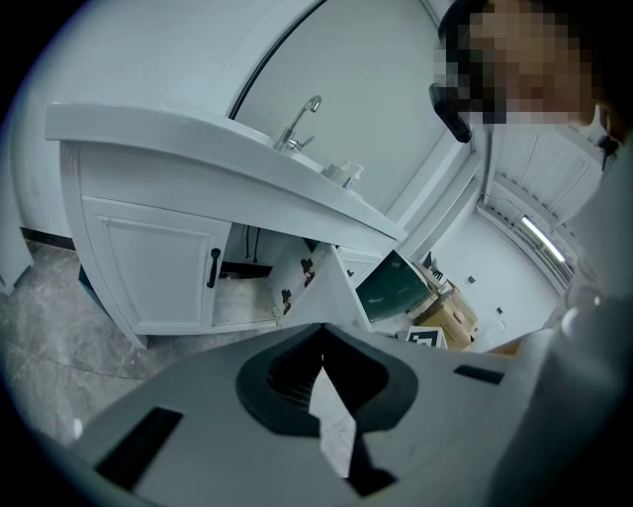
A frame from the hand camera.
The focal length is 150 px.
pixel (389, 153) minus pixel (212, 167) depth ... 0.833 m.
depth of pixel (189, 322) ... 0.365 m.
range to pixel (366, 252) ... 0.543 m.
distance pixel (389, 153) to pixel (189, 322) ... 1.542 m.
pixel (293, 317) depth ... 0.539 m.
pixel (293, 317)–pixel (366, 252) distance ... 0.372 m.
